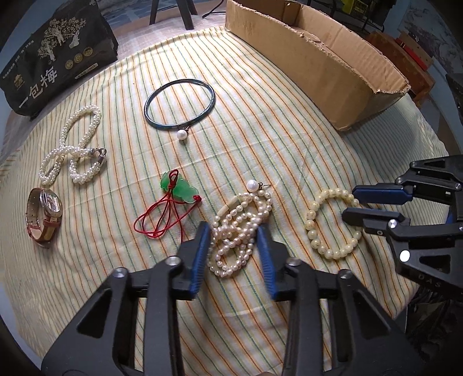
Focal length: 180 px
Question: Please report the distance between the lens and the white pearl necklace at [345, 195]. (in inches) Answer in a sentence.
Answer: The depth is 5.1 in.

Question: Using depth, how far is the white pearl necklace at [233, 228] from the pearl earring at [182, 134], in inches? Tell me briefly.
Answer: Just about 3.3 in.

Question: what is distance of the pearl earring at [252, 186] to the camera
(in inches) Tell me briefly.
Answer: Depth: 5.0 in.

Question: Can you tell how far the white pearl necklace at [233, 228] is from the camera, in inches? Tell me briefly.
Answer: Close to 4.7 in.

